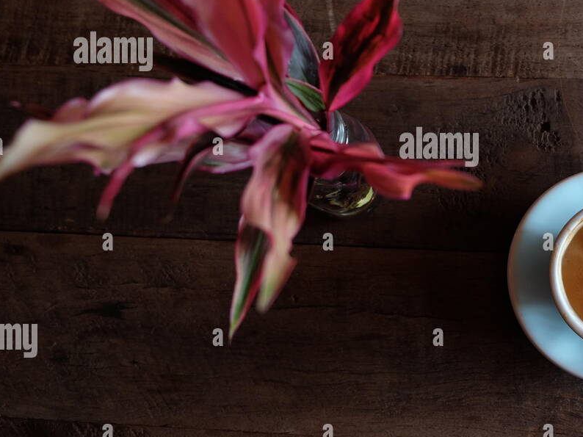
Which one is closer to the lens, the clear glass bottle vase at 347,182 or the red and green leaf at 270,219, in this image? Measured from the camera, the closer of the clear glass bottle vase at 347,182 and the red and green leaf at 270,219 is the red and green leaf.
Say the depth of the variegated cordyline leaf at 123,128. The depth of the variegated cordyline leaf at 123,128 is 18.0 inches.
